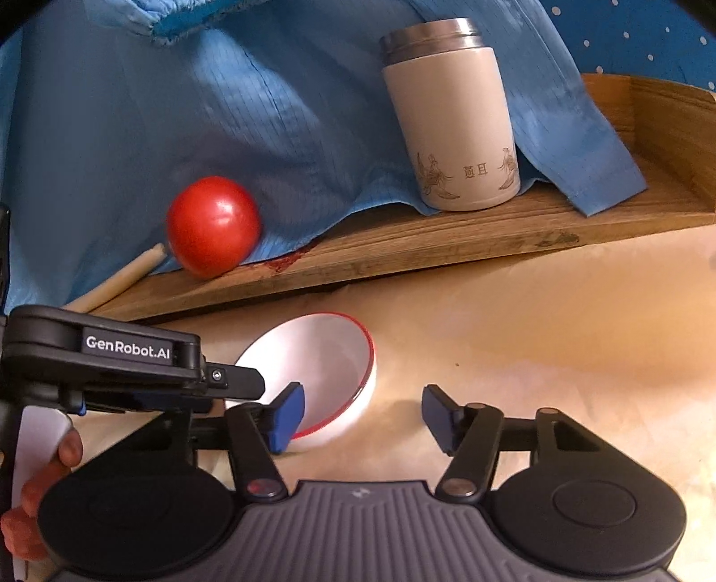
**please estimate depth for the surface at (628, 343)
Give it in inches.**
It's 4.9 inches away.

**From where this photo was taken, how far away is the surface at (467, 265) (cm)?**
It's roughly 17.3 centimeters from the lens.

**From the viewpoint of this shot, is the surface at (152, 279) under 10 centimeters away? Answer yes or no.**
No.

